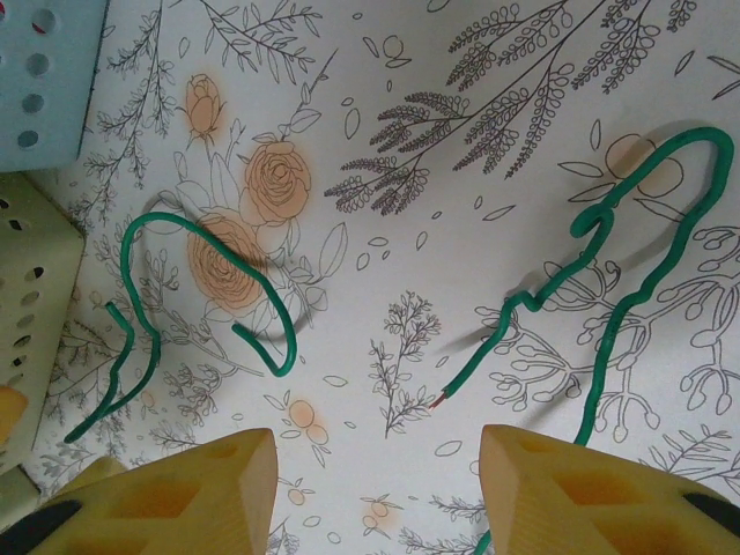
Input: Sideways direction to move the gripper toward the blue basket at x=50, y=37?
[A] right
[B] left
Output: B
Input: Taking the blue basket at x=50, y=37 as reference, does the wallpaper at x=399, y=156 lie to the right or left of it in the picture?
[A] left
[B] right
Output: B
Input: Judging by the image, which way, down or up, should the blue basket at x=50, y=37 go to reach the wallpaper at x=399, y=156?
[A] down
[B] up
Output: A
